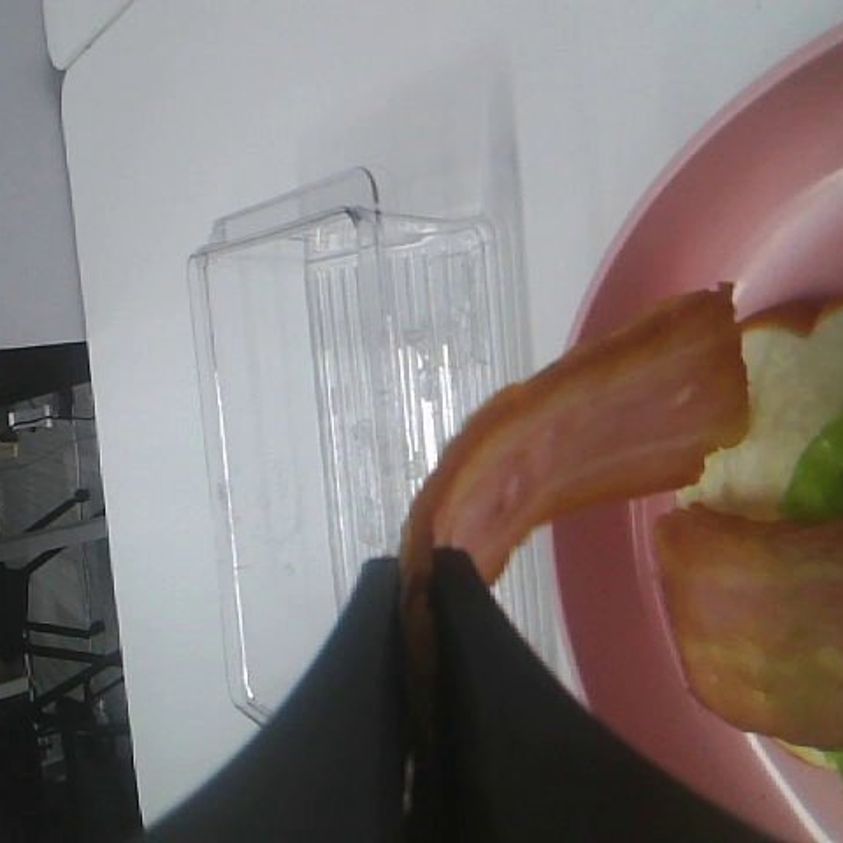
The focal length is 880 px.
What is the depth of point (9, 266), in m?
0.627
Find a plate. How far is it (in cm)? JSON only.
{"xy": [819, 188], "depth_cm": 17.6}
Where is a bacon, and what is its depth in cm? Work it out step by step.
Position in the image: (819, 631)
Opposite edges: (805, 743), (815, 524)
Span in the image = √((815 - 805)² + (743 - 524)²) = 219 px
Actual span ≈ 4.3 cm
Depth = focal length × actual span / span in the image = 880 × 4.3 / 219 = 17.3 cm
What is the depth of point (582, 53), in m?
0.239
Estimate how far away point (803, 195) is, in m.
0.179
